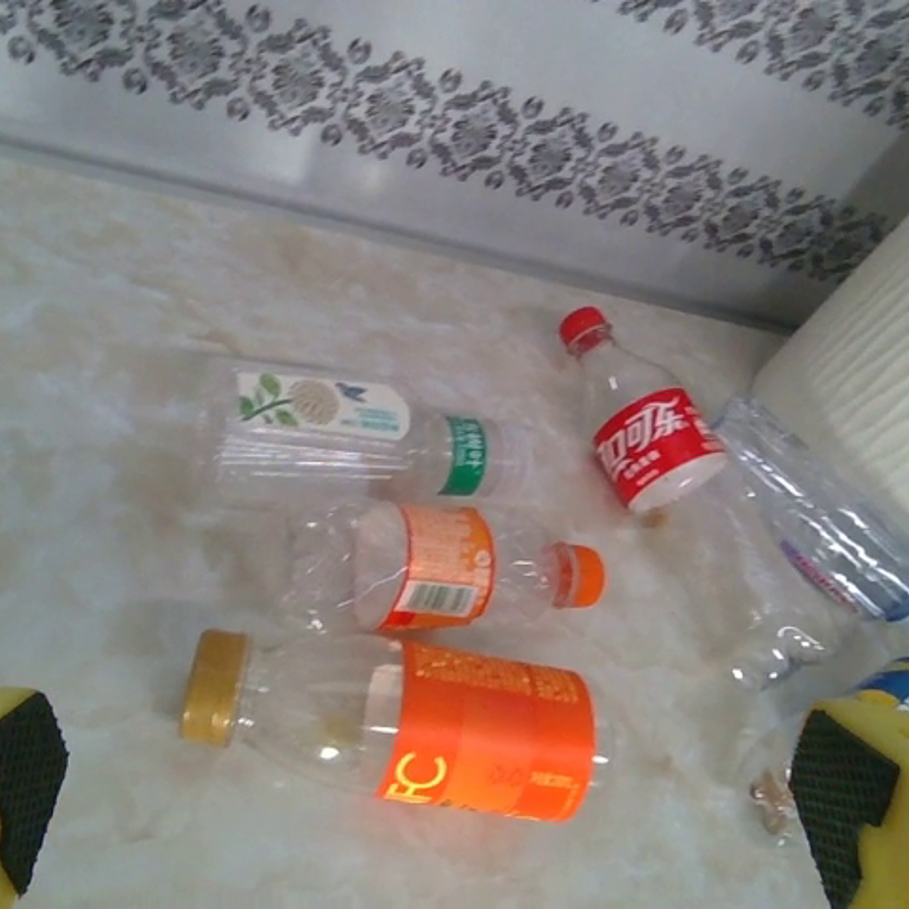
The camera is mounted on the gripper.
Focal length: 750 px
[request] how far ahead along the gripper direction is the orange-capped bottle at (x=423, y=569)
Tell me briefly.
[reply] Roughly 178 mm.
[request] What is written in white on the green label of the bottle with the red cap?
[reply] Its label is red, not green; the white writing is Chinese characters.
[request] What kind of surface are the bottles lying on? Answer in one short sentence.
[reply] They are lying on a pale, marbled beige surface.
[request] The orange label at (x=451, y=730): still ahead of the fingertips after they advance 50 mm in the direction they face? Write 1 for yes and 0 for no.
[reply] 1
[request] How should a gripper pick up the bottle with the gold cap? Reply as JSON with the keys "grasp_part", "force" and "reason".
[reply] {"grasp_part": "the middle of the body, across its sides", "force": "gentle", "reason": "it looks like thin clear plastic that could crumple if squeezed hard"}
